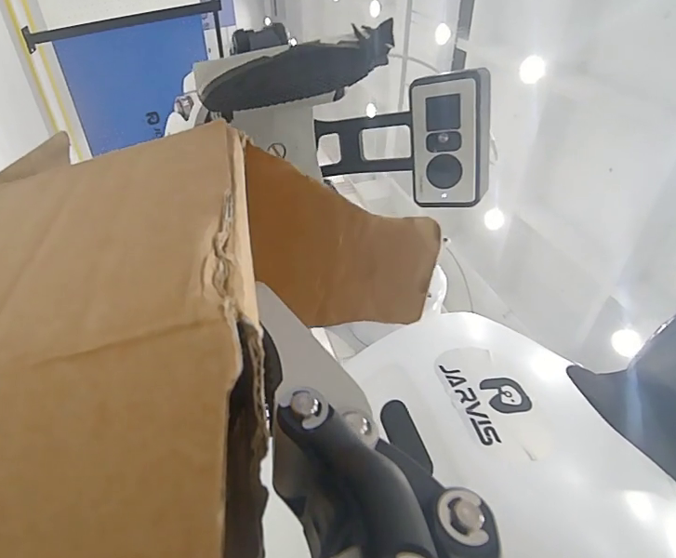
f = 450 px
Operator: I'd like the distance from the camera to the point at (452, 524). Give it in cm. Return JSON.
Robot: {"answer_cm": 7.6}
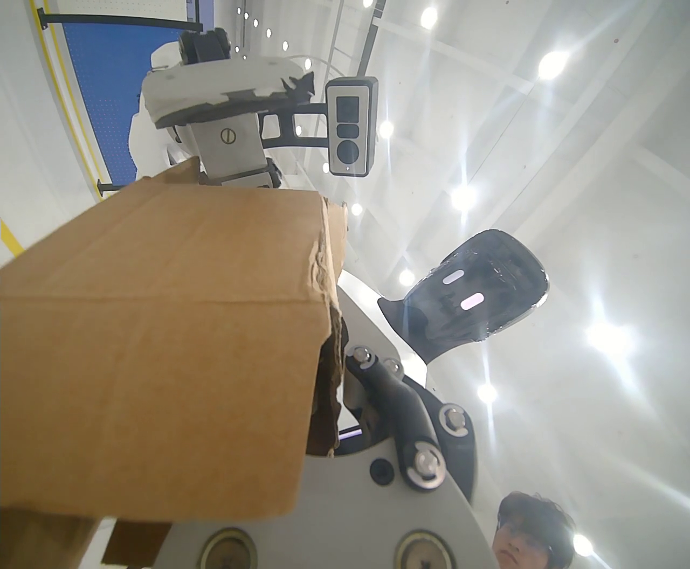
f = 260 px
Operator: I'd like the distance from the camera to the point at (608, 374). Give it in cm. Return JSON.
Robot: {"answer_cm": 207.7}
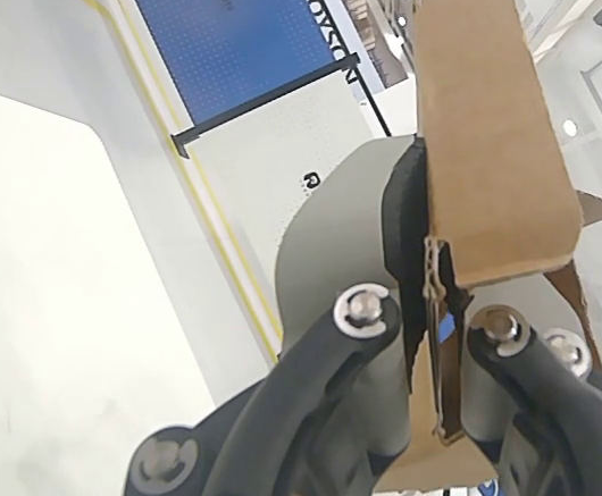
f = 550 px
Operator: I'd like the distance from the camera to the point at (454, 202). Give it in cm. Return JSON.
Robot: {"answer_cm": 9.5}
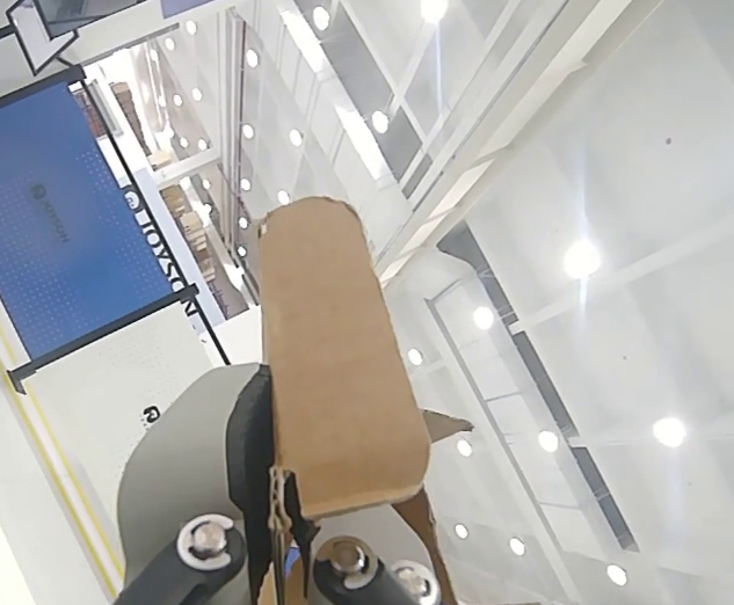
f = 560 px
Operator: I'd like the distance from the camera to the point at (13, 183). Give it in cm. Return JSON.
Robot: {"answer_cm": 311.8}
